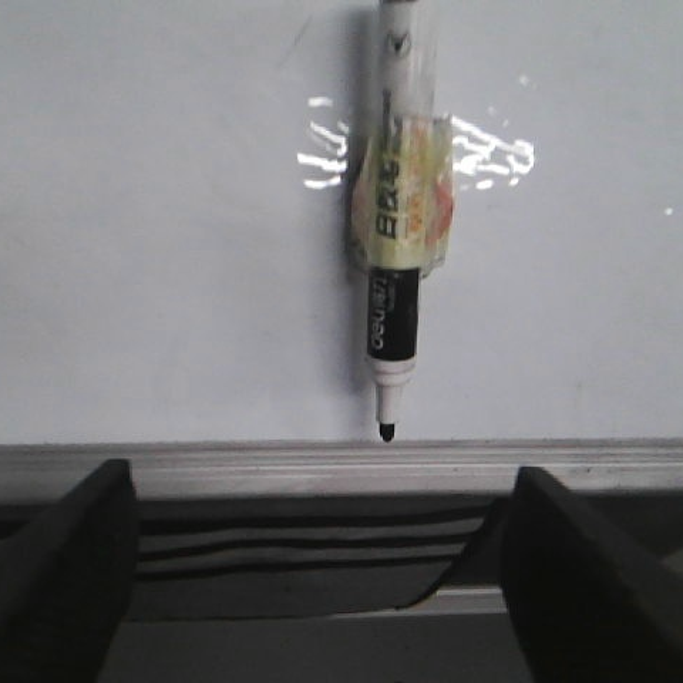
* **the marker at column 406, row 34 distance (gripper tips):** 115 millimeters.
